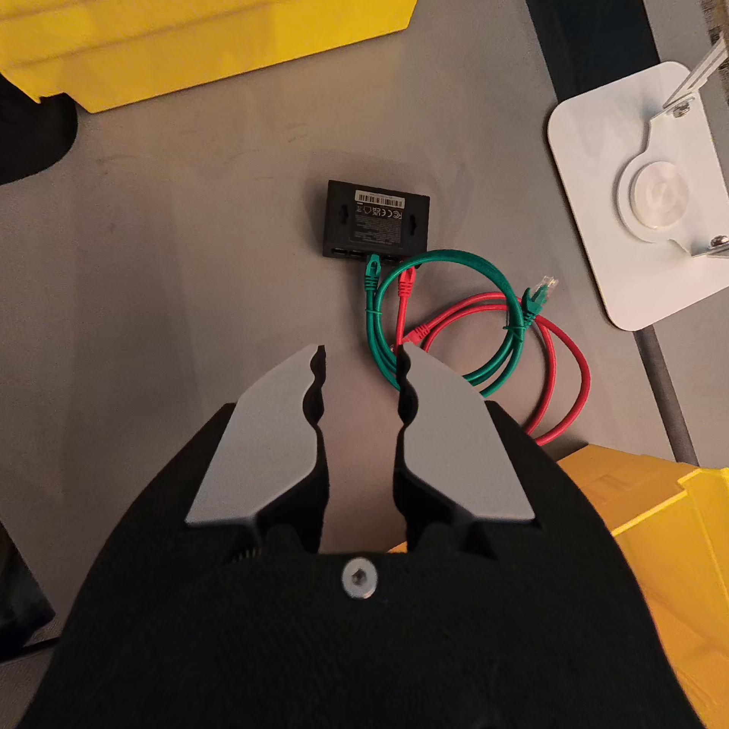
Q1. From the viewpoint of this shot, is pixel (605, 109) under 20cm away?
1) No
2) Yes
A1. 1)

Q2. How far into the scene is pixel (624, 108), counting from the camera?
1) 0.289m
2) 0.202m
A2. 1)

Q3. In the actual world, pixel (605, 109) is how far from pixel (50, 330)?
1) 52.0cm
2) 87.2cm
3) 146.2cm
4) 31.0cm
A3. 1)

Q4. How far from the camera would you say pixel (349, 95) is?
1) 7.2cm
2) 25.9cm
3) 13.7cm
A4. 2)

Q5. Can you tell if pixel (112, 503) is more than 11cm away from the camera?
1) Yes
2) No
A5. 1)

